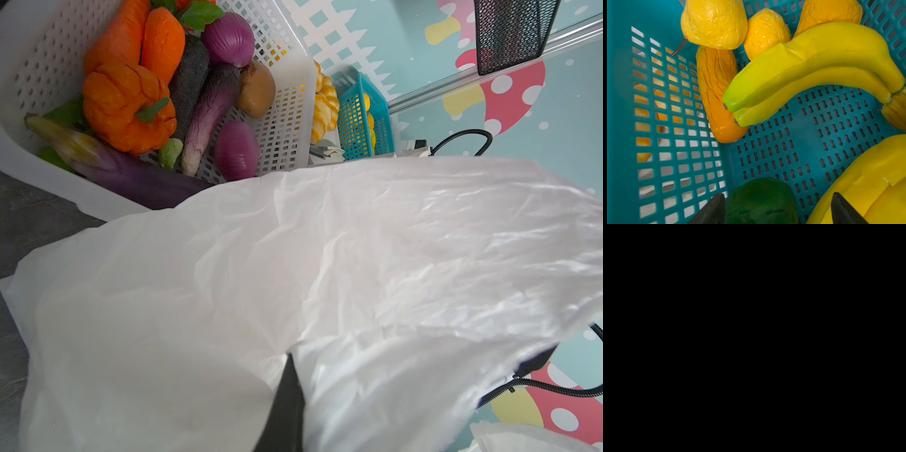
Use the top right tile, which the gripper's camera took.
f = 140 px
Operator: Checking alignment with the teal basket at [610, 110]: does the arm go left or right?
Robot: left
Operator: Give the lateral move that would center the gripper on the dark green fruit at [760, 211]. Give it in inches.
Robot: left: 0.4
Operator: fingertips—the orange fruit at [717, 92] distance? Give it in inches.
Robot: 4.6
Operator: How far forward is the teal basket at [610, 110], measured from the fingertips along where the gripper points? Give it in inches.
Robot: 0.9
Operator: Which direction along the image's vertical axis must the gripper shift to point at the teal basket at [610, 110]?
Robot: up
